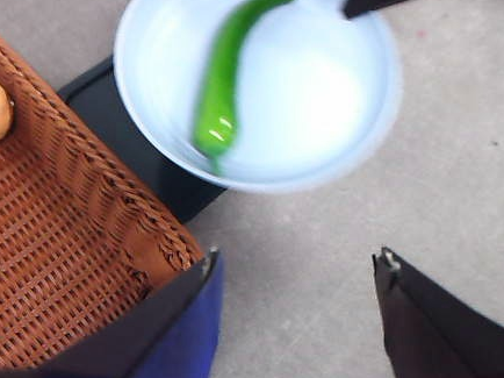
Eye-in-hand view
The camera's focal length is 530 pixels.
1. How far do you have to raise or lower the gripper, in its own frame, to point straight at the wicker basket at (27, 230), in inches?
5 down
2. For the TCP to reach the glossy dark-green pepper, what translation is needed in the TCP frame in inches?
2 to the left / 0 up / 8 forward
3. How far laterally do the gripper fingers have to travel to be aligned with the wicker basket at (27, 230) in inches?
8 to the left
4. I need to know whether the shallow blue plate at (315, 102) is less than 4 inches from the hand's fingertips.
Nope.
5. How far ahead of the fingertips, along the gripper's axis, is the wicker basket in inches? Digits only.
9
